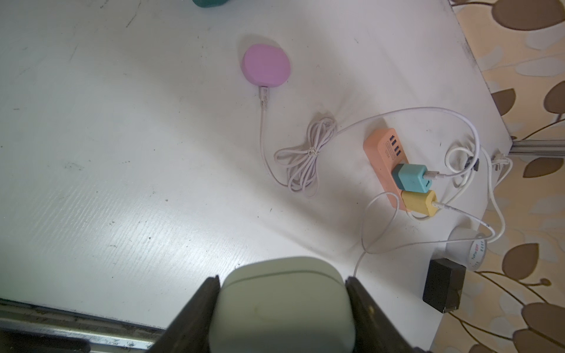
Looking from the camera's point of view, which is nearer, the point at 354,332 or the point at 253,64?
the point at 354,332

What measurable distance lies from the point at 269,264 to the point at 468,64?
64.6 centimetres

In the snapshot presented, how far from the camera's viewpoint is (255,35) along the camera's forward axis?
0.821 ft

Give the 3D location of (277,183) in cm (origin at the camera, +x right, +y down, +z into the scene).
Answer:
(-0.5, 1.0, 28.6)

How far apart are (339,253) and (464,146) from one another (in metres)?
0.43

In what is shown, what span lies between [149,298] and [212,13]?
321mm

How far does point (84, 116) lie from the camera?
0.628 ft

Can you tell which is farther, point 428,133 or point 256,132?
point 428,133

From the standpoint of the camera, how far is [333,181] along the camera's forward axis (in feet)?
1.08

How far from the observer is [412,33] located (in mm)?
368

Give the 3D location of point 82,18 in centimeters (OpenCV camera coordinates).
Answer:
(-18.5, -13.7, 18.3)

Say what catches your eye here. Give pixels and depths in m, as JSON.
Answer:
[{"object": "pale case", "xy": [285, 309], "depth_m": 0.070}]

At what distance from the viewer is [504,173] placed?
62.8cm

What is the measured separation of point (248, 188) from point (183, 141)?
9.5 cm

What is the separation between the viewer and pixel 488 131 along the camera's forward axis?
534mm

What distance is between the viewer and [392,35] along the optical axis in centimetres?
34.8

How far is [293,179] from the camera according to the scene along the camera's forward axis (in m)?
0.30
